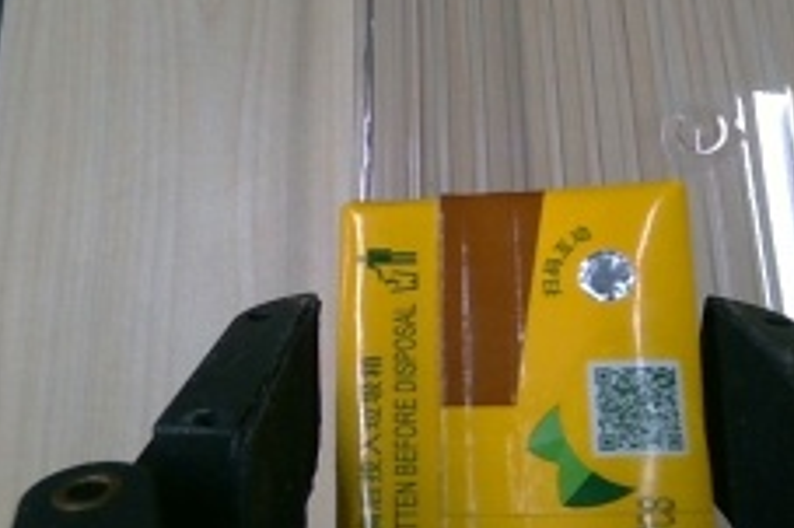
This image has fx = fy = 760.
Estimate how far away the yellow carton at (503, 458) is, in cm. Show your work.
Actual size ≈ 3.8 cm
Edges: (336, 469), (706, 445)
Size in pixels = √((706 − 336)² + (469 − 445)²) = 371 px
Depth = focal length × actual size ÷ size in pixels = 760 × 3.8 ÷ 371 = 7.8 cm
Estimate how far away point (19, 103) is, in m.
0.230
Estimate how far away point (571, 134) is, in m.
0.214
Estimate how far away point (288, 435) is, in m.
0.083
